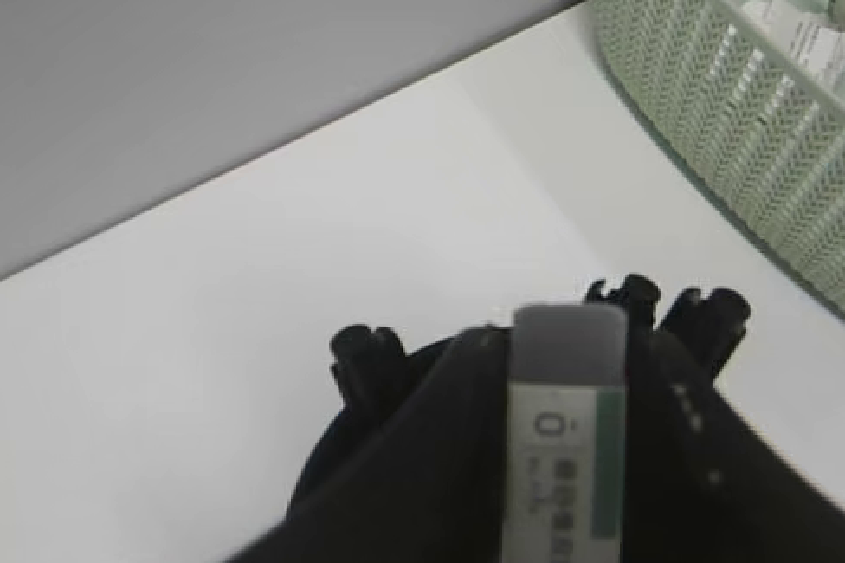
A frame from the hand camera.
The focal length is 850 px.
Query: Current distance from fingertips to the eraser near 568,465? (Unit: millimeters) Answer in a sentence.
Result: The gap between the jaw tips and the eraser near 568,465 is about 17 millimeters.
